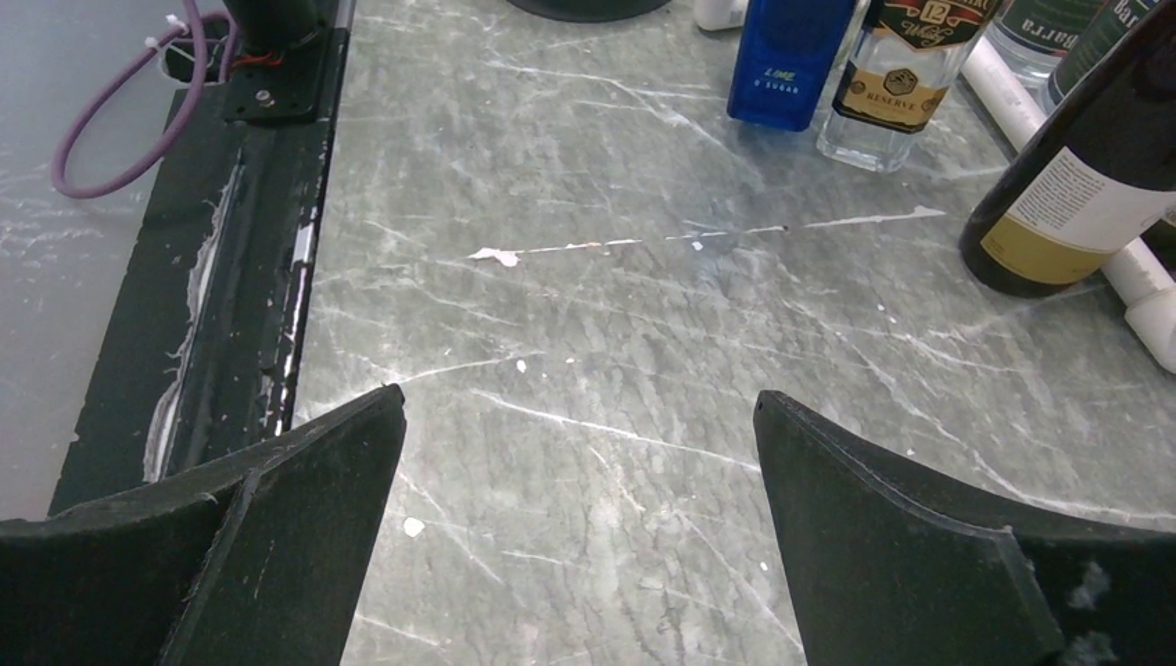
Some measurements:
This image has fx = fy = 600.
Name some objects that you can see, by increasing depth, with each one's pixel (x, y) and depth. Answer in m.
dark wine bottle: [1100, 171]; 0.294 m
white plastic pipe: [1147, 289]; 0.354 m
clear glass bottle: [904, 58]; 0.357 m
blue bottle: [788, 49]; 0.376 m

